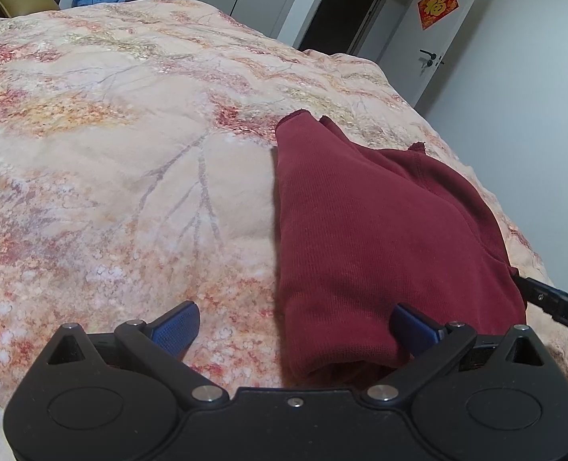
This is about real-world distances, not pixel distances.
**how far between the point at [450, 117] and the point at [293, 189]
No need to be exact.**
Roughly 240 cm

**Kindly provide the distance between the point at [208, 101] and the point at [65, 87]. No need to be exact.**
Roughly 20 cm

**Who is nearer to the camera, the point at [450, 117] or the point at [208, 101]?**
The point at [208, 101]

